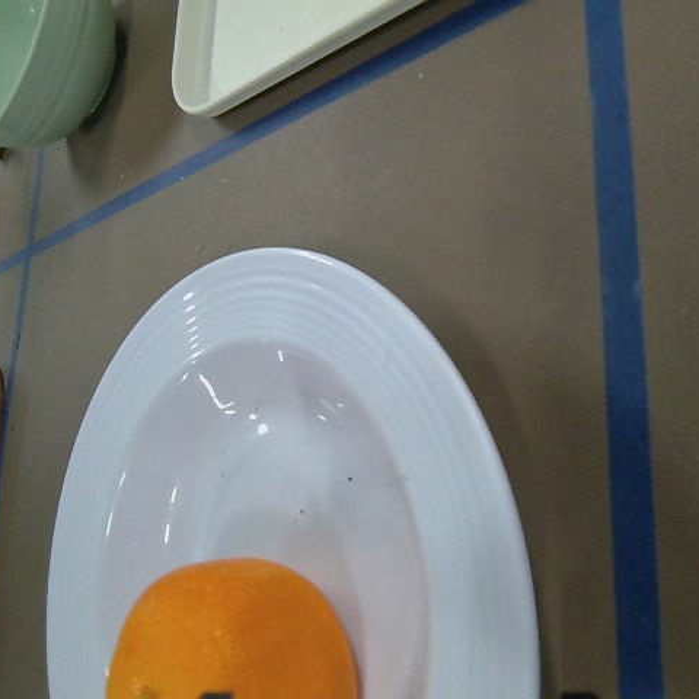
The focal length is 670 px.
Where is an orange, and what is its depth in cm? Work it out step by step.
Pixel: (236, 626)
Edge pixels: (123, 628), (342, 628)
Size in the image = 342 - 123 = 219 px
True size ~ 6.4 cm
Depth = focal length * true size / size in the image = 670 * 6.4 / 219 = 19.6 cm
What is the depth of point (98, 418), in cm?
28.0
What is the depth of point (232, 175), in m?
0.304
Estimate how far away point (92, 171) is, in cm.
41.2
